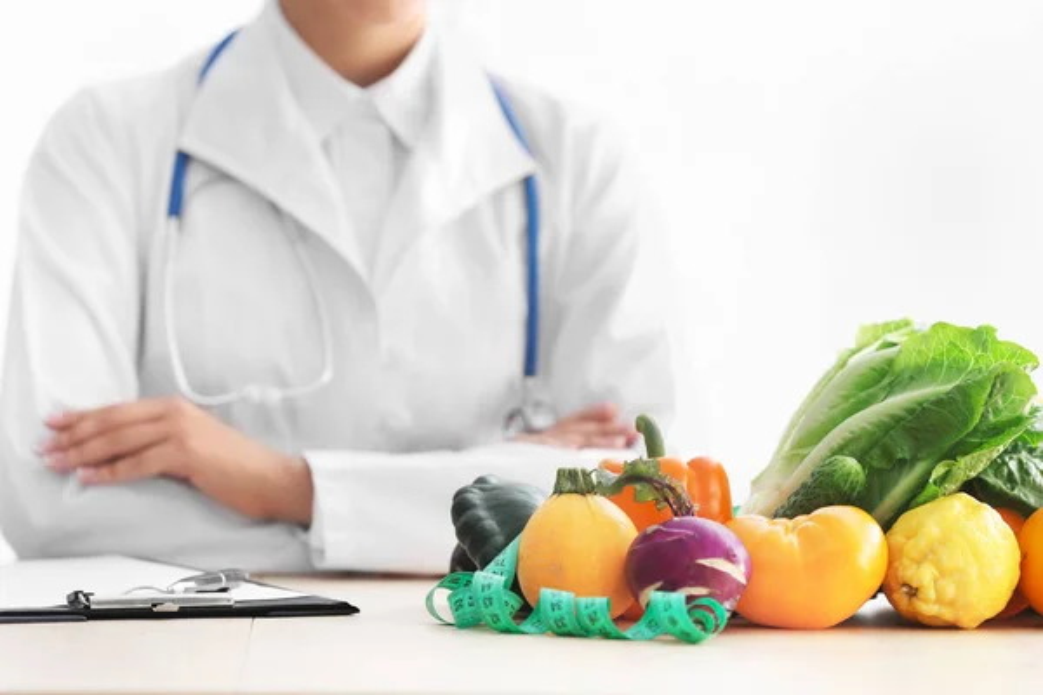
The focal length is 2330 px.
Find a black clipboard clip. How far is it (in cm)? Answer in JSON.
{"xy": [169, 595], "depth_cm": 139.7}
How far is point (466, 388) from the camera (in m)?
2.081
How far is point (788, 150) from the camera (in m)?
2.743
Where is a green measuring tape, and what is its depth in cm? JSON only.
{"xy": [569, 608], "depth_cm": 127.1}
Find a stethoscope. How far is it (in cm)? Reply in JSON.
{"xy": [268, 393], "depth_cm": 202.4}
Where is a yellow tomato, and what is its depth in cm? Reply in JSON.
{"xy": [810, 567], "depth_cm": 131.9}
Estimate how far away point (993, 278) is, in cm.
269.8
